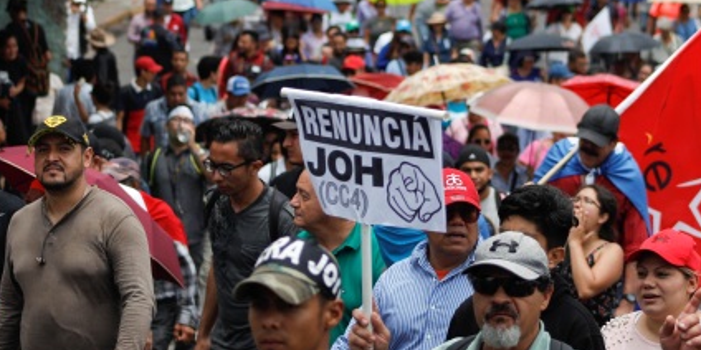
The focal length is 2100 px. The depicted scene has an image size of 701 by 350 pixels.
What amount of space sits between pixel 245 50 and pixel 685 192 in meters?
12.2

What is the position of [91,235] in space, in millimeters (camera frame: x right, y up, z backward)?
(-954, -223, -7764)

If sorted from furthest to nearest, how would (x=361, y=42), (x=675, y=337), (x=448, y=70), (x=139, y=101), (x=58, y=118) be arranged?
(x=361, y=42)
(x=139, y=101)
(x=448, y=70)
(x=58, y=118)
(x=675, y=337)

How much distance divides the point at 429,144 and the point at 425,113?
123 millimetres

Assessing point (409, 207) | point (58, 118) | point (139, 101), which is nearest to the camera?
point (409, 207)

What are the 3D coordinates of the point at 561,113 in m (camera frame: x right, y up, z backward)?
(1.49, 0.44, -14.84)

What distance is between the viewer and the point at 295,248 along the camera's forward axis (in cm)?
507

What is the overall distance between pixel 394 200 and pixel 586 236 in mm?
2696

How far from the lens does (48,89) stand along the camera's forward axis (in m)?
22.6

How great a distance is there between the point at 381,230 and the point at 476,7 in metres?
23.9

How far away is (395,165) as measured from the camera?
6.48 metres

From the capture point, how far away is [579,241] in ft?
29.5

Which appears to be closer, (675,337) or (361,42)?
(675,337)

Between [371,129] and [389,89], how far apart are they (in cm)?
1262

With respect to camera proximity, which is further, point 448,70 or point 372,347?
point 448,70

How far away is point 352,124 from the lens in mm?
6513

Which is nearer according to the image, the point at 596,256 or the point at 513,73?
the point at 596,256

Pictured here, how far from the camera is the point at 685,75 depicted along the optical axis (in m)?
11.9

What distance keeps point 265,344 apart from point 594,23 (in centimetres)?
2394

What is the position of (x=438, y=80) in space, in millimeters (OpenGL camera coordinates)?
(686, 737, -16260)

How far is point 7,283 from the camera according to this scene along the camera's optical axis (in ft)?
26.2

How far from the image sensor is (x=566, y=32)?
2990 centimetres

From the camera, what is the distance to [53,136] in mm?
7762
